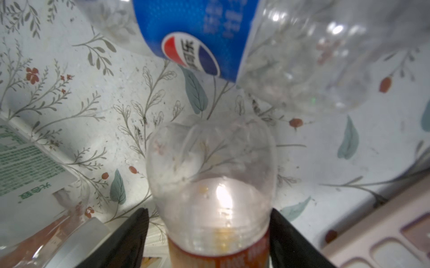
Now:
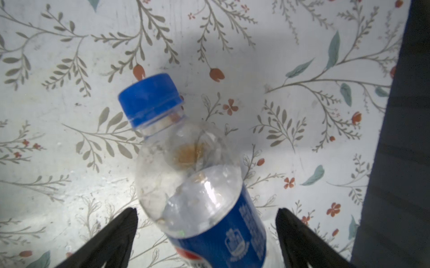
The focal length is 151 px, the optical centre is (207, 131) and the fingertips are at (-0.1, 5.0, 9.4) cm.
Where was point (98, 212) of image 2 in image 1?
[131, 116]
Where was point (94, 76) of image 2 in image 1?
out of view
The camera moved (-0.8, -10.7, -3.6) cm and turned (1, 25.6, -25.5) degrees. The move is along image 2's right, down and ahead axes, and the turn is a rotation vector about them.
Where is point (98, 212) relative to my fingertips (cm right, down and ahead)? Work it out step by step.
Match in image 1: (131, 116)
Lens distortion: small
Without the rotation = (131, 116) rotated by (-1, -25.6, 25.5) degrees = (39, 50)
Disparity in y = 50 − 212 = -162 px
Pixels from centre = 50 − 131 = -81 px
Depth = (focal length × move down − pixels from centre × move ahead) ÷ disparity = (151 × (-10.7) − (-81) × (-3.6)) ÷ (-162) = (-1615.7 − 291.6) ÷ (-162) = -1907.3 ÷ (-162) = 11.8 cm
Right of the camera ≈ -8.5 cm
Down from the camera ≈ 6.0 cm
Offset = (right, down, depth) − fingertips = (-8.5, 6.0, 11.8) − (-0.1, 5.0, 9.4) = (-8.4, 1.0, 2.4) cm
Would the fingertips close on that exact spot? no
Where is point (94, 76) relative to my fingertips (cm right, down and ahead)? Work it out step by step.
Match in image 1: out of view, so can't triangulate
Estimated depth ≈ 10.4 cm
Right of the camera ≈ -7.7 cm
Down from the camera ≈ -3.5 cm
Offset = (right, down, depth) − fingertips = (-7.7, -3.5, 10.4) − (-0.1, 5.0, 9.4) = (-7.6, -8.5, 1.0) cm
Would the fingertips close on that exact spot? no
